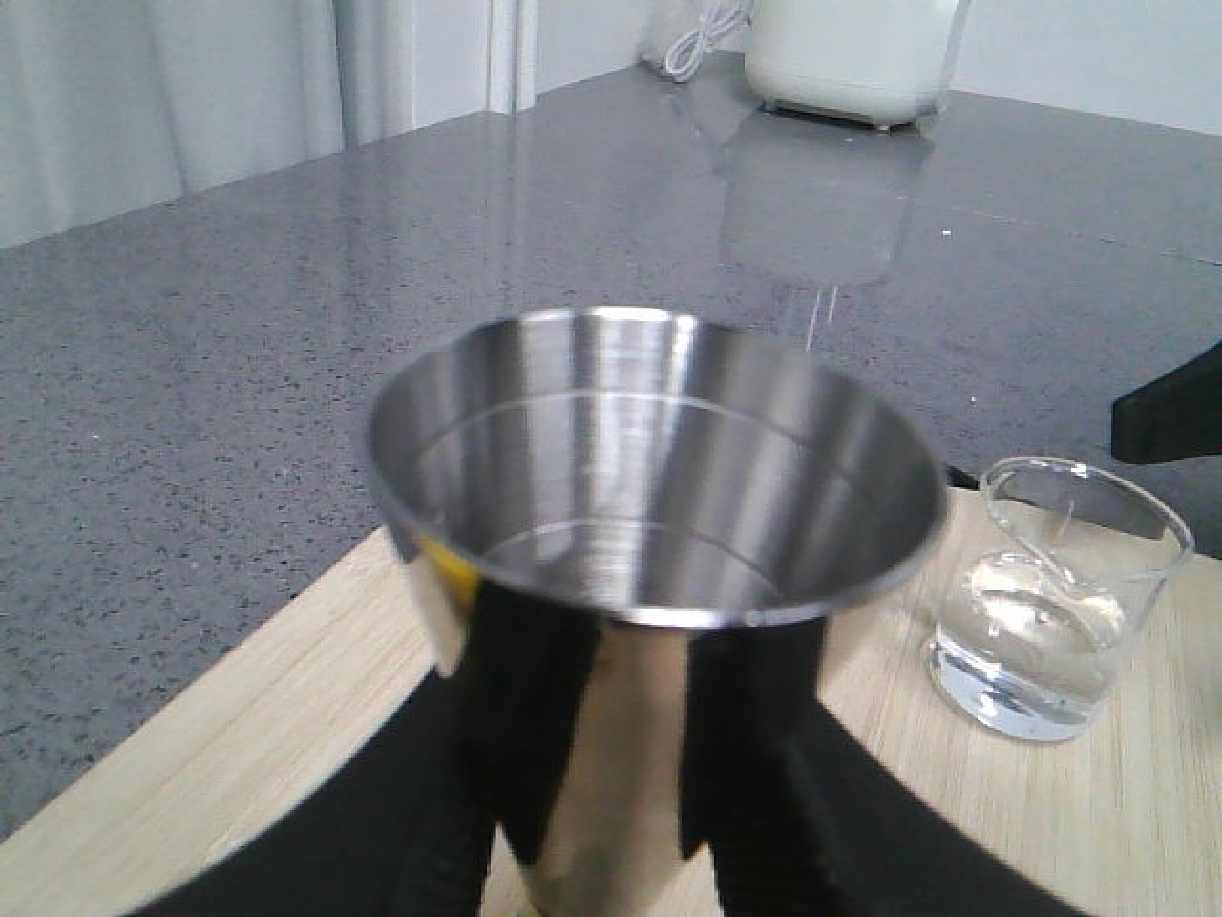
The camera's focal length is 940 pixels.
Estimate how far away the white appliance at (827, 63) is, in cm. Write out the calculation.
True span ≈ 20.3 cm
Opposite edges: (745, 63), (951, 63)
Apparent span = 951 - 745 = 206 px
Depth = focal length × true span / apparent span = 940 × 20.3 / 206 = 92.6 cm
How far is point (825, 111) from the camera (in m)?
0.976
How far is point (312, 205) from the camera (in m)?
0.606
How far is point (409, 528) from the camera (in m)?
0.062
